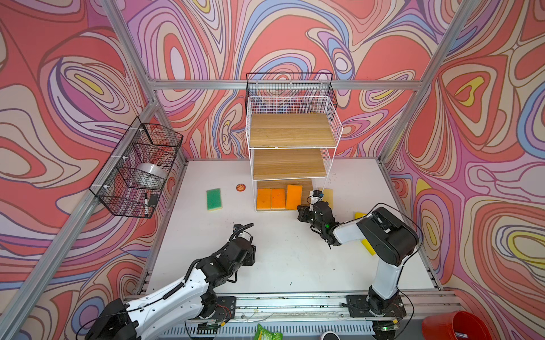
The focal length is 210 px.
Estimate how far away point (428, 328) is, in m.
0.713
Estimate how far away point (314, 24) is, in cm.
79.1
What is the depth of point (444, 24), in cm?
78.3
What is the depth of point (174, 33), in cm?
78.9
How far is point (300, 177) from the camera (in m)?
0.830
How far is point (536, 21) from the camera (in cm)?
54.1
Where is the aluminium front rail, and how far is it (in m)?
(276, 308), 0.758 m
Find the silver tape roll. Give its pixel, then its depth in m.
(151, 171), 0.744 m
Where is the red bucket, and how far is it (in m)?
(460, 325), 0.610 m
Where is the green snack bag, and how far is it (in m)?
(261, 333), 0.681 m
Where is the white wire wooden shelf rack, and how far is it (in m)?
(293, 141), 0.717 m
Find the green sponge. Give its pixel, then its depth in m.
(214, 201), 1.022 m
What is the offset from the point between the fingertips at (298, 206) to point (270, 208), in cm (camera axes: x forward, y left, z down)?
1.4, 13.4, 1.3
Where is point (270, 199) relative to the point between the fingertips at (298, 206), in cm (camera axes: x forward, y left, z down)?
3.5, 13.2, -2.7
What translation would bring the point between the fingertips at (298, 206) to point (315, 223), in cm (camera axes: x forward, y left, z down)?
-14.9, -4.8, 4.7
